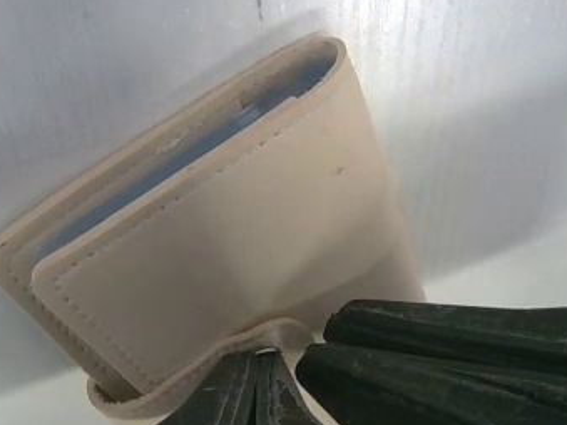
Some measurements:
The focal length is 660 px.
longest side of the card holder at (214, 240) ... 7.8 centimetres
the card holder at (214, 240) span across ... 5.1 centimetres
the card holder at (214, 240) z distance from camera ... 12.8 centimetres
